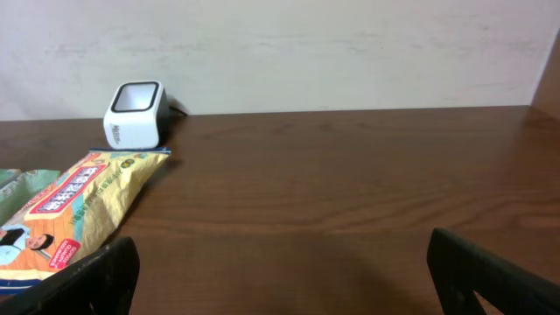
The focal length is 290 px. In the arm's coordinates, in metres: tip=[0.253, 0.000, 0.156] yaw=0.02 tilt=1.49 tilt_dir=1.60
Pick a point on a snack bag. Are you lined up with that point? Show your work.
Snack bag: at (61, 227)
Where the gripper would land, going straight down: below the image
Gap right in the image ≈ -0.220 m
Gap up in the image ≈ 0.141 m
Image right, in the arm's axes = (cos(yaw), sin(yaw)) = (cos(0.02), sin(0.02)) = (1.000, 0.020)
Image up, in the arm's axes = (-sin(yaw), cos(yaw)) = (-0.020, 1.000)
Move = gap right × image right + gap up × image up = -0.220 × (1.000, 0.020) + 0.141 × (-0.020, 1.000) = (-0.223, 0.137) m
New position = tip + move = (0.253, 0.000) + (-0.223, 0.137) = (0.030, 0.137) m
Length of the move = √((-0.223)² + 0.137²) = 0.262 m
Lined up (within 0.02 m)? 0.262 ≥ 0.02, so no
